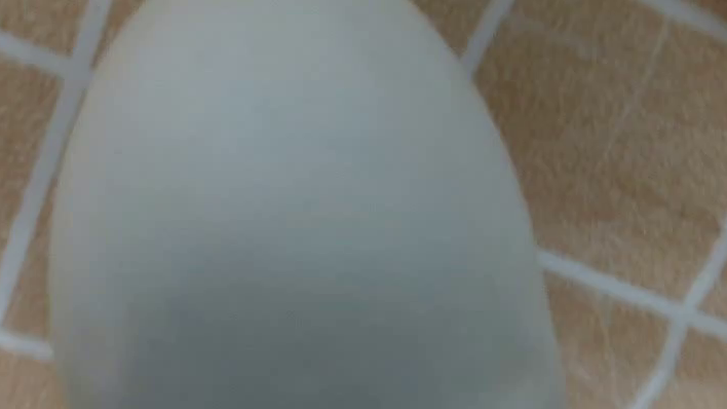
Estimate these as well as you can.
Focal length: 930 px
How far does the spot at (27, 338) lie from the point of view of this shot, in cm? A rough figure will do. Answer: 13
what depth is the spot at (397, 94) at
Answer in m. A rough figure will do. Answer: 0.09
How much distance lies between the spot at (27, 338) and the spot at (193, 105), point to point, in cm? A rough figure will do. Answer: 6
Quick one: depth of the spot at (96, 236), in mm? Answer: 87
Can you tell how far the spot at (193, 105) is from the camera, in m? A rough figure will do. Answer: 0.09
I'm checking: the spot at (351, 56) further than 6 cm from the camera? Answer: yes
